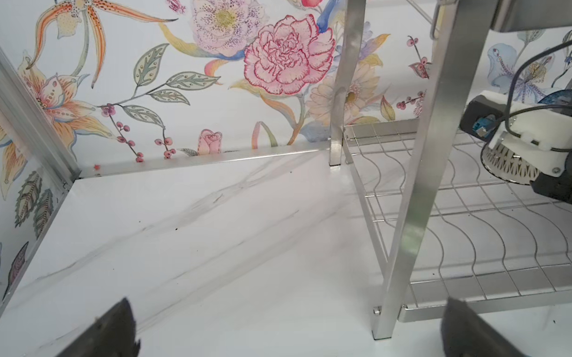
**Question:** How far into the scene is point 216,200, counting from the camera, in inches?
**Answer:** 20.7 inches.

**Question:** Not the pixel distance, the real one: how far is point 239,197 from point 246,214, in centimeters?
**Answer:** 3.5 centimeters.

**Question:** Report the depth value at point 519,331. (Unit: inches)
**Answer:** 14.6 inches.

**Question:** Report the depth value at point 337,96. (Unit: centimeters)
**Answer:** 44.4 centimeters.

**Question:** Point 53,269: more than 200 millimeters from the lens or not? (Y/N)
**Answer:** Y.

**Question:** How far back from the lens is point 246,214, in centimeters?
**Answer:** 50.5 centimeters.

